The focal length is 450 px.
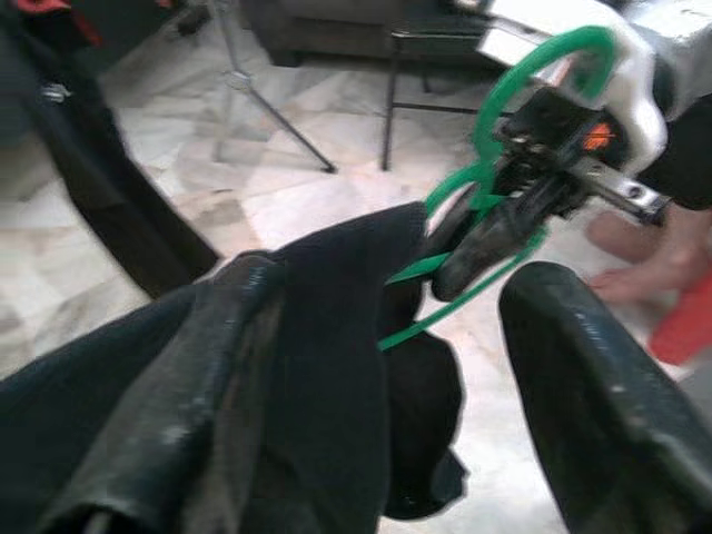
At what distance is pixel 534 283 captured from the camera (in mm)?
87

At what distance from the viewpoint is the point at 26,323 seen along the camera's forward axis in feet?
3.769

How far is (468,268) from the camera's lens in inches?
8.56

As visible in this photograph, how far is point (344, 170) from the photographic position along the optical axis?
128.3cm

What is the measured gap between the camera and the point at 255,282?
8.6 cm

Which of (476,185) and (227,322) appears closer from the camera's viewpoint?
(227,322)

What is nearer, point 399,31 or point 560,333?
point 560,333

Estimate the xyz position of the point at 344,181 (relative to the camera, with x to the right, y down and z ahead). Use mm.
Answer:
(-29, -252, 1253)

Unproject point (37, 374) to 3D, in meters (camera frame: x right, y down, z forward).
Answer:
(-0.072, 0.023, 0.100)

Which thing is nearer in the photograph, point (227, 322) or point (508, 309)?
point (227, 322)

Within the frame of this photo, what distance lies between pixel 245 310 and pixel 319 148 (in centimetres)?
134.5

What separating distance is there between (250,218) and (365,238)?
112.6 centimetres

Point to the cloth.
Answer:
(279, 368)

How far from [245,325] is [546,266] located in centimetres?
6.0

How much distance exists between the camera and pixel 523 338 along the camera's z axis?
8.8cm

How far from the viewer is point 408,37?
983 millimetres

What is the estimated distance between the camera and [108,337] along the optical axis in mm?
106
